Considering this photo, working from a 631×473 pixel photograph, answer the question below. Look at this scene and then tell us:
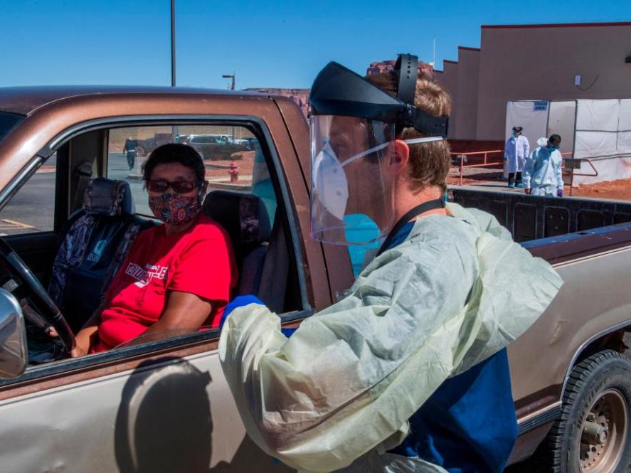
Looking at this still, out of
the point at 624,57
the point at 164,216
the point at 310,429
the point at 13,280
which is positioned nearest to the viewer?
the point at 310,429

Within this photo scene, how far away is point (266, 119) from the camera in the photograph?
7.40 ft

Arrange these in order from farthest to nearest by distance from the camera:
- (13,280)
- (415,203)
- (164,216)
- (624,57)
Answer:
(624,57) → (164,216) → (13,280) → (415,203)

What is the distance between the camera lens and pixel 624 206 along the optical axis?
4.05m

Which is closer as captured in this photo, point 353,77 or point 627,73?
point 353,77

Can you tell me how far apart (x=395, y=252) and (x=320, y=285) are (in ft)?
2.76

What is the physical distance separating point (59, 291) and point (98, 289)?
0.93ft

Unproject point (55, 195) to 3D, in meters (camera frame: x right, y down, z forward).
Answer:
(-1.43, -0.22, 3.72)

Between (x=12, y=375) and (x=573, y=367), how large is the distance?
2.43 metres

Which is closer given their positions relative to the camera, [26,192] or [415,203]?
[415,203]

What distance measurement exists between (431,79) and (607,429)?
246 cm

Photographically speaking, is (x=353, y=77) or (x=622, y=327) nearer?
(x=353, y=77)

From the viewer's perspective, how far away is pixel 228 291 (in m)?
2.47

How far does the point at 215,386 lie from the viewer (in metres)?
1.93

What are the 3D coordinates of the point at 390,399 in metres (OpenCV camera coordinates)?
(0.14, 0.32, 1.32)

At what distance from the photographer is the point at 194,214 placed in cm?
266

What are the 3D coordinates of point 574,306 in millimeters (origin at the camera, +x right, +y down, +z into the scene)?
(1065, 287, 2804)

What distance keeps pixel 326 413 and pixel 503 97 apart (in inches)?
1293

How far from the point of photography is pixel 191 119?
7.04 ft

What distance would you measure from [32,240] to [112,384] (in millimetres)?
2174

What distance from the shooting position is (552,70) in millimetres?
30833

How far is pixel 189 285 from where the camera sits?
240 centimetres

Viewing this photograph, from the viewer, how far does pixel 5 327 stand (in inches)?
49.9
